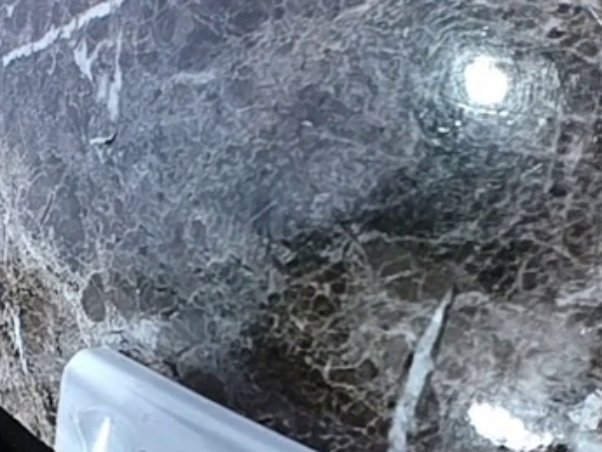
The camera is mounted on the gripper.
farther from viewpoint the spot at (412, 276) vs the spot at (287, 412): the spot at (287, 412)
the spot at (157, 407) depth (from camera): 0.131 m
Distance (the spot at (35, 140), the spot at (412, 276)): 0.176 m
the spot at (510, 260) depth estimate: 0.093 m
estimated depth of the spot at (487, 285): 0.095 m
